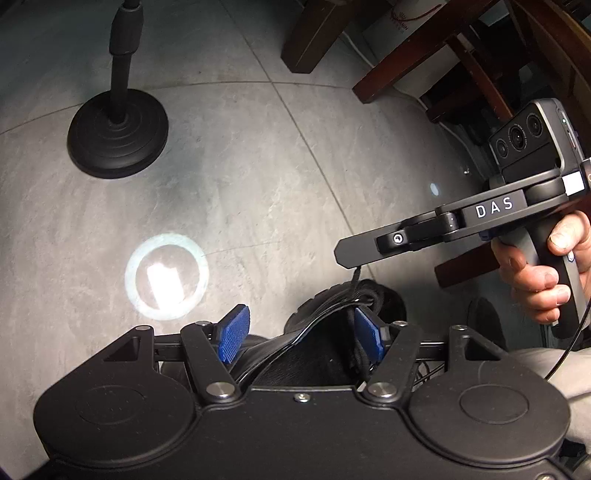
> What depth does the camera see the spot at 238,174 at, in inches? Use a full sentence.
The spot at 238,174 sits 11.2 in from the camera.
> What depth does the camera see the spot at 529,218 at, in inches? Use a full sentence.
The spot at 529,218 sits 4.1 in from the camera.
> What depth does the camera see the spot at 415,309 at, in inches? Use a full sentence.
The spot at 415,309 sits 14.7 in from the camera.
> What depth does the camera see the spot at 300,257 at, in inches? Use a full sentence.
The spot at 300,257 sits 11.6 in from the camera.
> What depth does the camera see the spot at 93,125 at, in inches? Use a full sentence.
The spot at 93,125 sits 7.5 in from the camera.
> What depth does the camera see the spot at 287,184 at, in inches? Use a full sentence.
The spot at 287,184 sits 12.4 in from the camera.
